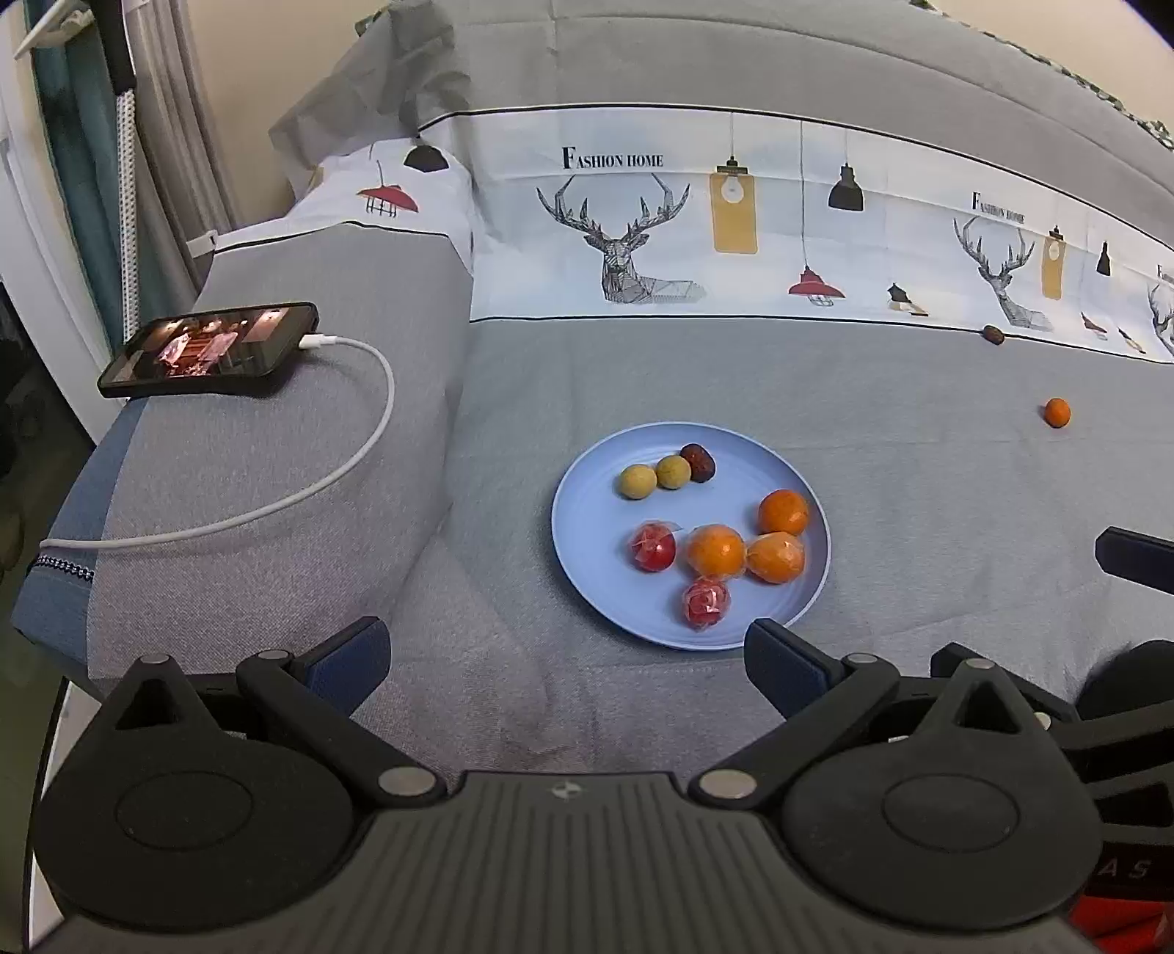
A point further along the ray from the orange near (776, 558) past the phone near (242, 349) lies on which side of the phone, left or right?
left
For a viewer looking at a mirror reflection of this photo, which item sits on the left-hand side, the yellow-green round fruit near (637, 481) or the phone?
the yellow-green round fruit
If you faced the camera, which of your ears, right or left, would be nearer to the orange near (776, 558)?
left
